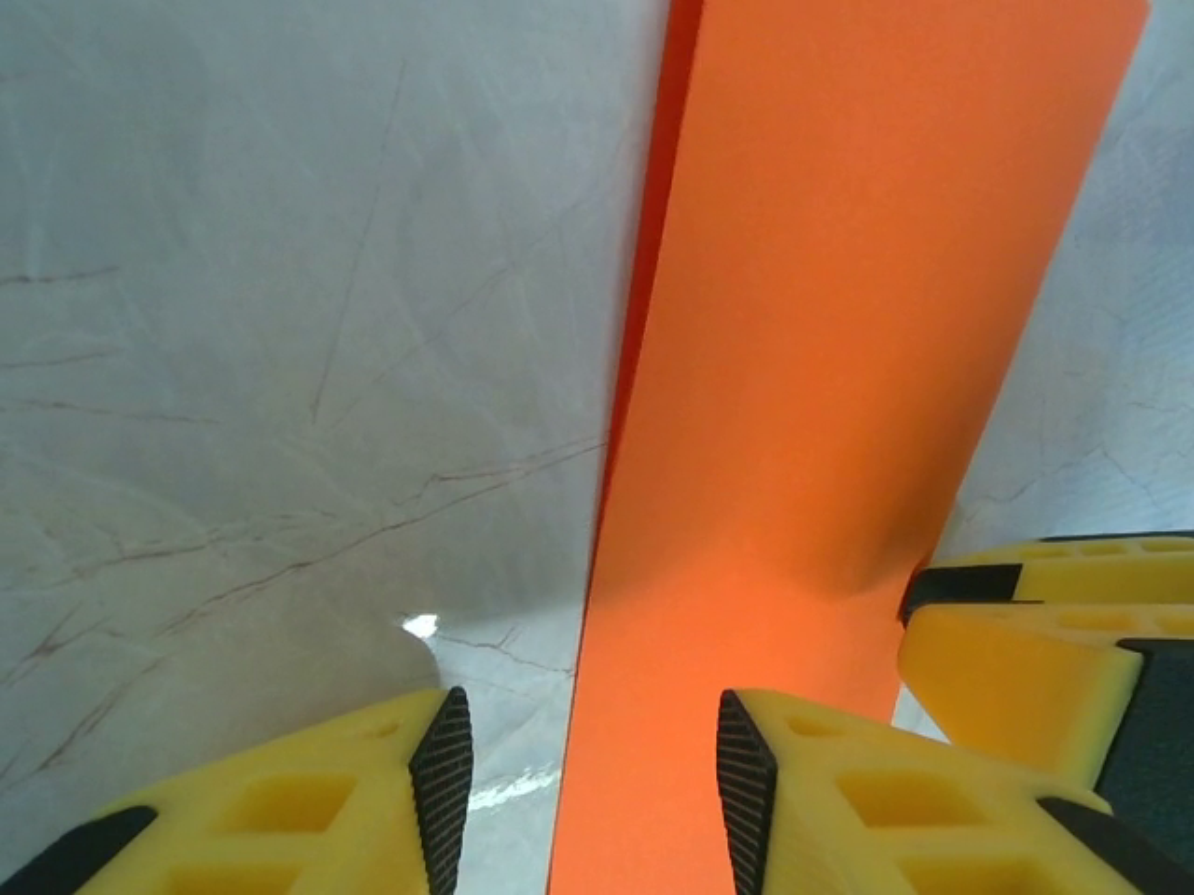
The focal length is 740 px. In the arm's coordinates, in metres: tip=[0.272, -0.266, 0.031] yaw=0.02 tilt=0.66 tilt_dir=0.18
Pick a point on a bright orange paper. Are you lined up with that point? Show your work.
Bright orange paper: pixel (881, 153)
Where the gripper would land if lowered vertically: (532, 673)
Error right in the picture ≈ 0.062 m
Error up in the picture ≈ 0.069 m
Picture right, in the arm's axes = (cos(yaw), sin(yaw)) = (cos(0.02), sin(0.02)) = (1.000, 0.020)
Picture up, in the arm's axes = (-sin(yaw), cos(yaw)) = (-0.020, 1.000)
Move = error right · picture right + error up · picture up = 0.062 · (1.000, 0.020) + 0.069 · (-0.020, 1.000) = (0.061, 0.070) m
New position = tip + move = (0.272, -0.266) + (0.061, 0.070) = (0.333, -0.196) m
Length of the move = √(0.061² + 0.070²) = 0.093 m
Lined up (within 0.02 m)? 0.093 ≥ 0.02, so no
